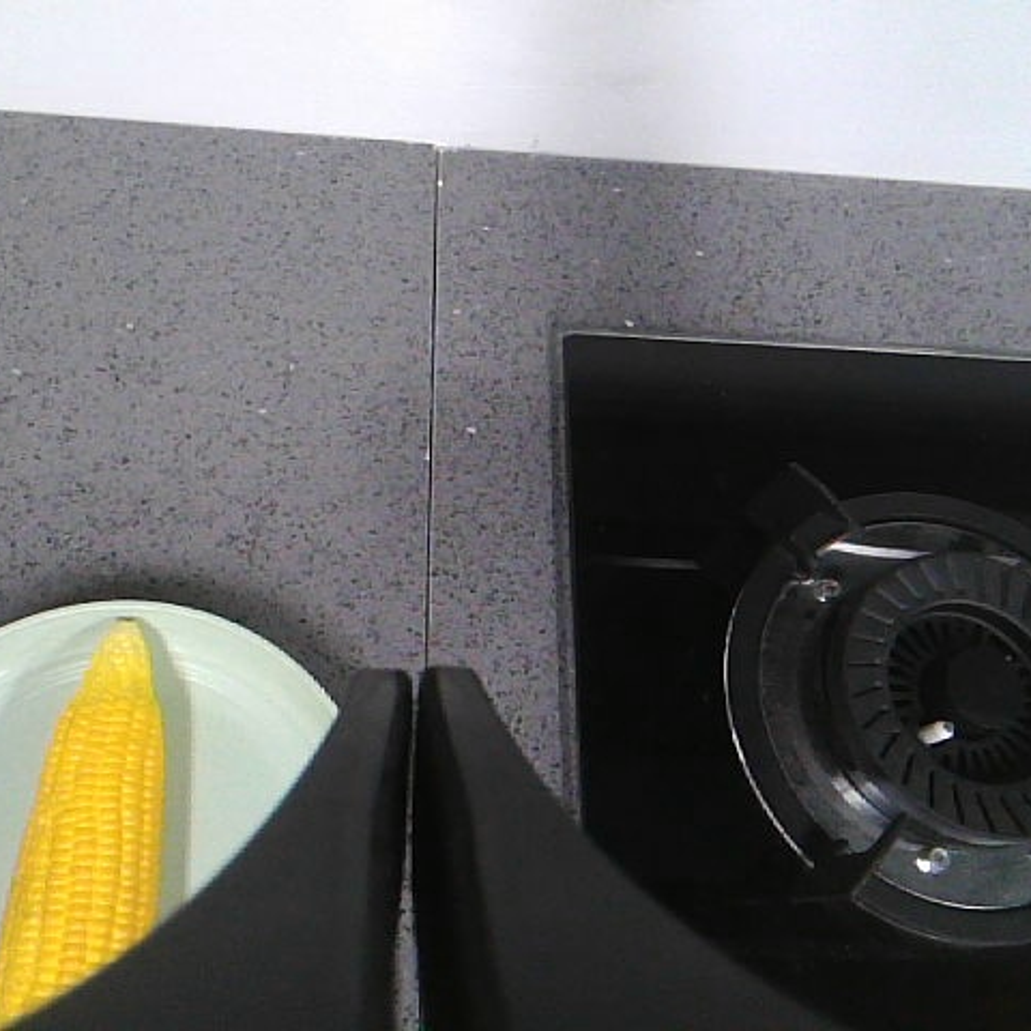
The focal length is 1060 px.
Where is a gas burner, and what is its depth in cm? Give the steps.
Pixel: (918, 649)
Endpoints: (916, 495), (916, 933)
Size in pixels = 933 - 495 = 438 px
Real size ≈ 17.3 cm
Distance = focal length * real size / size in pixels = 1060 * 17.3 / 438 = 41.9 cm
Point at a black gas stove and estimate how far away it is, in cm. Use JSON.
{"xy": [840, 548], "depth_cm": 43.5}
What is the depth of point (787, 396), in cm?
48.3
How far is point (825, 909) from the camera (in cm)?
39.1
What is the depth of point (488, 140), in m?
0.525
